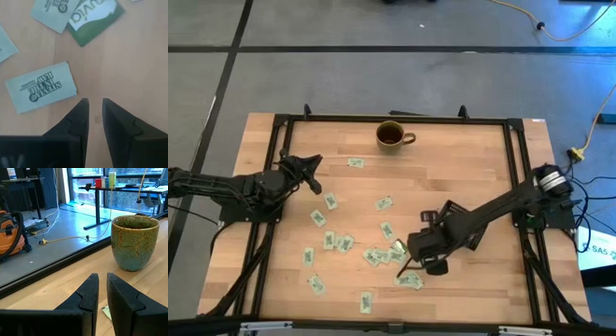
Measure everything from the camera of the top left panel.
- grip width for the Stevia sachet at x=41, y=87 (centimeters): 3.4
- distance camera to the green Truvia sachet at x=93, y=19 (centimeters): 14.1
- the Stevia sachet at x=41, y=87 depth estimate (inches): 5.8
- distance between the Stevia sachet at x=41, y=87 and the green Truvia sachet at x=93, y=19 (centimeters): 8.0
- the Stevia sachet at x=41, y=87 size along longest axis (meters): 0.061
